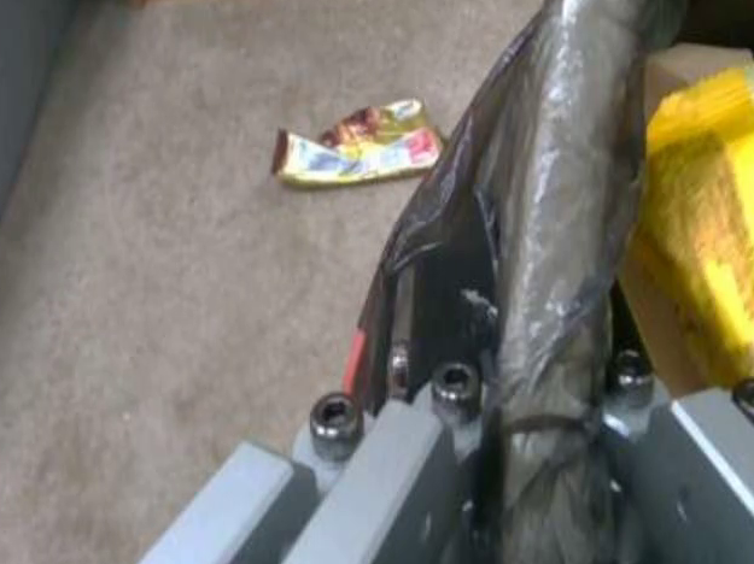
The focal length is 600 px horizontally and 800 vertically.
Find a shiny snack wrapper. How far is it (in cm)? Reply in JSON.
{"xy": [384, 142], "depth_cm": 67.9}
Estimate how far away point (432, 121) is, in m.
0.708
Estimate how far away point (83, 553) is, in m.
0.509
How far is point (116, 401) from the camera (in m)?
0.576
